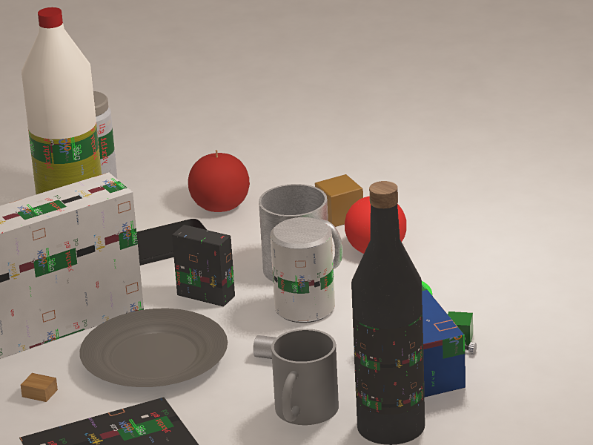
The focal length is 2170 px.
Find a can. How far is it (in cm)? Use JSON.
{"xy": [302, 269], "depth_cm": 258.7}
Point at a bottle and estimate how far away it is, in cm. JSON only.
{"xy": [388, 330], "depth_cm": 232.1}
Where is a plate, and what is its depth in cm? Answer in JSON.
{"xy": [153, 347], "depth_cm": 258.7}
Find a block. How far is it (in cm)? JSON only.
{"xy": [339, 196], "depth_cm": 281.7}
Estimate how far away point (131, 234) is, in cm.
261.7
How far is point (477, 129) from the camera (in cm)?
306.6
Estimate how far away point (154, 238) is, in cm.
281.4
